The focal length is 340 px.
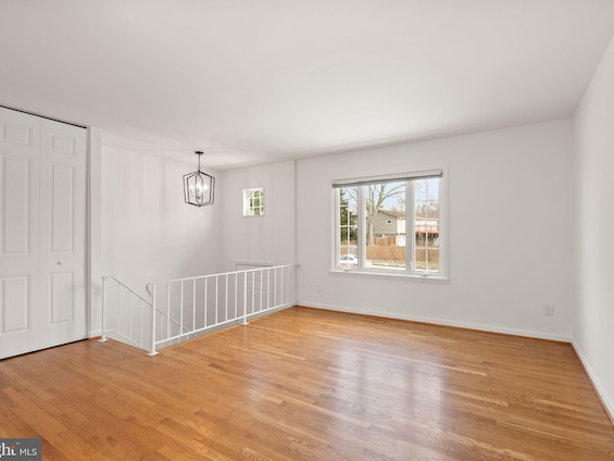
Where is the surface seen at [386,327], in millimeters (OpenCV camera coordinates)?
(996, 1216, 4190)

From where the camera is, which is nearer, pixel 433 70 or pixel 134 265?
pixel 433 70

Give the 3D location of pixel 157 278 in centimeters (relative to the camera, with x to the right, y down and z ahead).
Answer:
(-233, 75, 529)

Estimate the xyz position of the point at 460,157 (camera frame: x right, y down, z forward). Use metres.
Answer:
(1.89, -0.90, 4.11)

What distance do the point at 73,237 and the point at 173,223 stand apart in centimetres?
183

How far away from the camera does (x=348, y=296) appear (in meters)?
4.99

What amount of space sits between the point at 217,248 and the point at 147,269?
1.43m

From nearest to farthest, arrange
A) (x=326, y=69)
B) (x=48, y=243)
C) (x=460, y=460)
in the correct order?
(x=460, y=460) < (x=326, y=69) < (x=48, y=243)

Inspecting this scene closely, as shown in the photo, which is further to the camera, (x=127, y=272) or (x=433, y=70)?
(x=127, y=272)

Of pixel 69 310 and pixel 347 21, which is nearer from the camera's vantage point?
pixel 347 21

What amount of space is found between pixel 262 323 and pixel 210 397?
2007 mm

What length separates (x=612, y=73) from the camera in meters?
2.11

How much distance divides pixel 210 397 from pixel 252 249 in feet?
12.0

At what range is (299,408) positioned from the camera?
2.28 m

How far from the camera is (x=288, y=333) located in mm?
4010

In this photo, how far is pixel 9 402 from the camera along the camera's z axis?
2.41 metres

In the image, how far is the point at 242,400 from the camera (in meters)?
2.40

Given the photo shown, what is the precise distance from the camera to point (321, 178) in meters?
5.25

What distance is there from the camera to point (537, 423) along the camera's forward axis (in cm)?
206

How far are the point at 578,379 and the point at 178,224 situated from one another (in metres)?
5.39

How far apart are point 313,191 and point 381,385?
10.8ft

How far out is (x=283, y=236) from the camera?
18.4ft

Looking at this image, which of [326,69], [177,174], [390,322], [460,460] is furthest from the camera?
[177,174]
